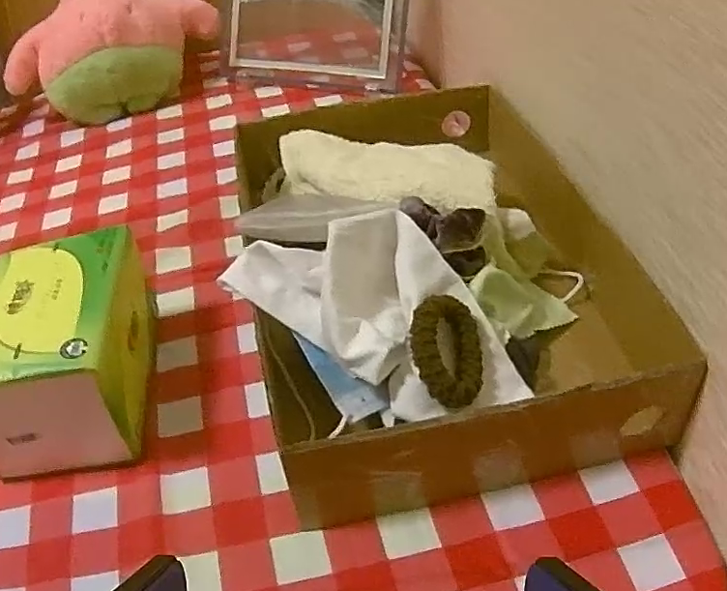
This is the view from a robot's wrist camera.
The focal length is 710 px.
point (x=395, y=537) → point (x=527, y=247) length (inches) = 8.2
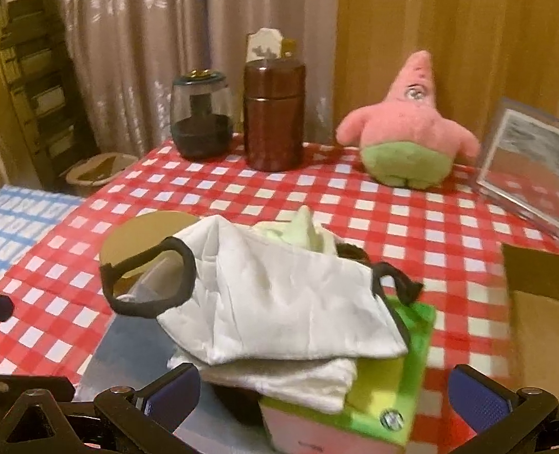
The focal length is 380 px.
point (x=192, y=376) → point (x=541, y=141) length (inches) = 23.6
